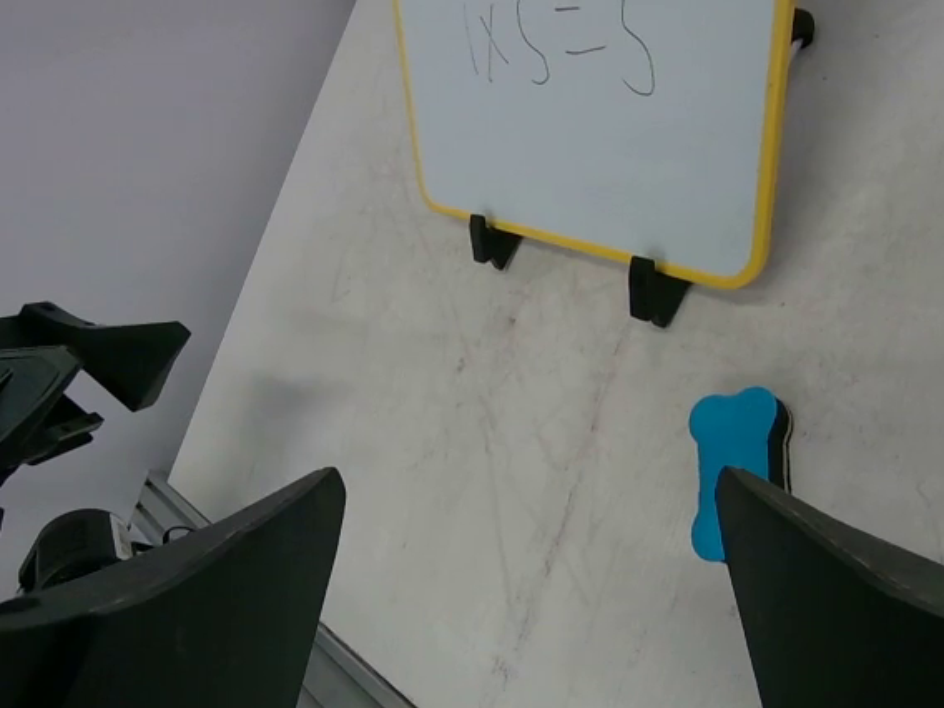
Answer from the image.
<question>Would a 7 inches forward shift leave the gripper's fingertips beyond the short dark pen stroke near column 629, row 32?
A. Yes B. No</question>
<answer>B. No</answer>
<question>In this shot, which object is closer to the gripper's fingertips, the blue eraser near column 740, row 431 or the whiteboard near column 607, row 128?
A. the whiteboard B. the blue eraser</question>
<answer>B. the blue eraser</answer>
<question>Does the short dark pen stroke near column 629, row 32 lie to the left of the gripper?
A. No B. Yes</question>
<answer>A. No</answer>
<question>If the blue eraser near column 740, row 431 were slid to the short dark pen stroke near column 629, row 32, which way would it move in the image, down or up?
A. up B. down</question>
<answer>A. up</answer>
